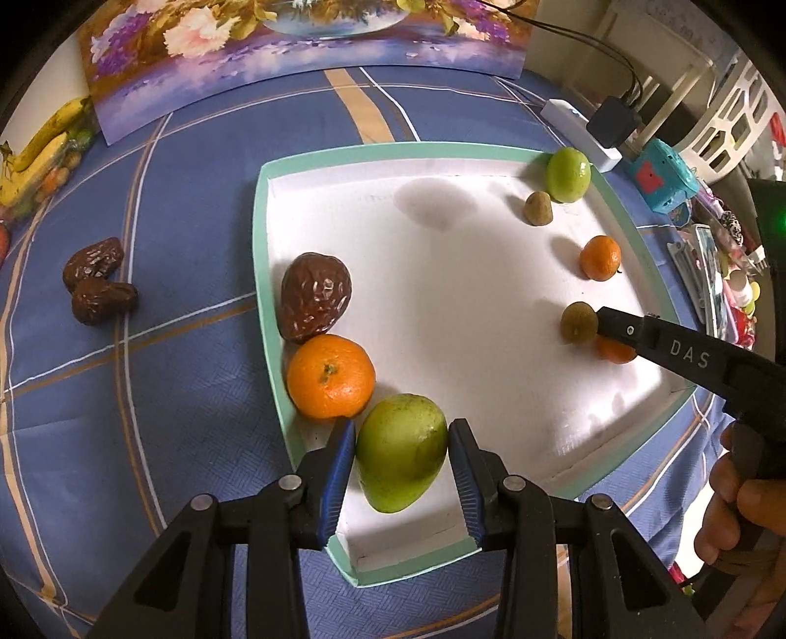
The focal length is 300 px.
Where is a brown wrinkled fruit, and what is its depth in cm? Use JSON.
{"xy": [315, 285], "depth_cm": 13.0}
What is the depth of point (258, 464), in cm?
13.1
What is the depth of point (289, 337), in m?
0.133
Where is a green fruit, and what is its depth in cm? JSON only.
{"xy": [402, 440], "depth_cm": 10.6}
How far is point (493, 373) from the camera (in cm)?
16.1
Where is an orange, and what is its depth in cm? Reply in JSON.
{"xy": [331, 376], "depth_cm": 11.7}
